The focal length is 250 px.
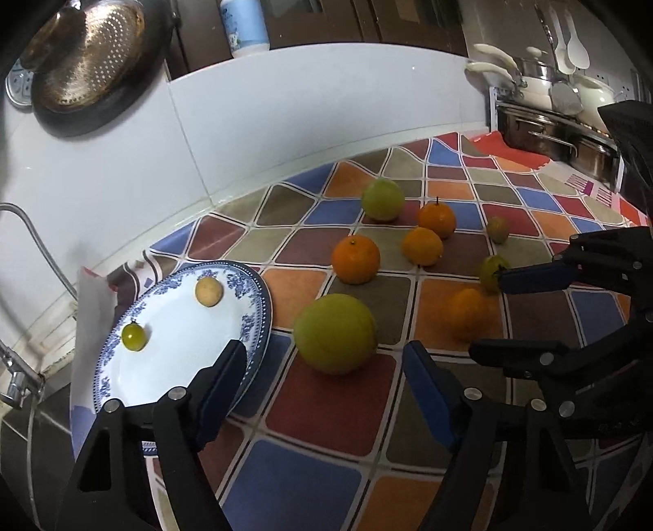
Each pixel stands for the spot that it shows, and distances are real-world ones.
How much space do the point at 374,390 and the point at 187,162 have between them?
1.138ft

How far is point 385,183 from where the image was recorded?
10.25 inches

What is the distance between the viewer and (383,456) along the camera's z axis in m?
0.108

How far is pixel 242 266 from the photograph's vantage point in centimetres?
24.8

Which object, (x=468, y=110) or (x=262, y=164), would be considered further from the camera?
(x=468, y=110)

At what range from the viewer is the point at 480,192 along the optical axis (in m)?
0.298

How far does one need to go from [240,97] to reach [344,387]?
36.3cm

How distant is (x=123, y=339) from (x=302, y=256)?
212 mm

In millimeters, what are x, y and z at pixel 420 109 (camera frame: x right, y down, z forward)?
(200, -344, 403)

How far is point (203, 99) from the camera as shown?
24.6 centimetres

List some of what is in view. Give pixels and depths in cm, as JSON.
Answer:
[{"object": "tabletop", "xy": [318, 416], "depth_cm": 13.5}, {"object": "plate", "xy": [180, 380], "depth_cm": 16.8}, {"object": "big green fruit", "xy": [335, 333], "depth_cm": 13.2}, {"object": "stem", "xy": [133, 322], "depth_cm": 20.2}]

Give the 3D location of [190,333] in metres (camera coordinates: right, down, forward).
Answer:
(-0.123, 0.053, 0.206)

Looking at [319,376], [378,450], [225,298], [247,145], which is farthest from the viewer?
[247,145]

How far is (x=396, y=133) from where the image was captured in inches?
16.21

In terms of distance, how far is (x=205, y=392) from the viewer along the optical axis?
72mm

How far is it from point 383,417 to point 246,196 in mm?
317

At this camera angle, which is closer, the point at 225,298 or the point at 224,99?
the point at 225,298

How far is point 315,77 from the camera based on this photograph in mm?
294
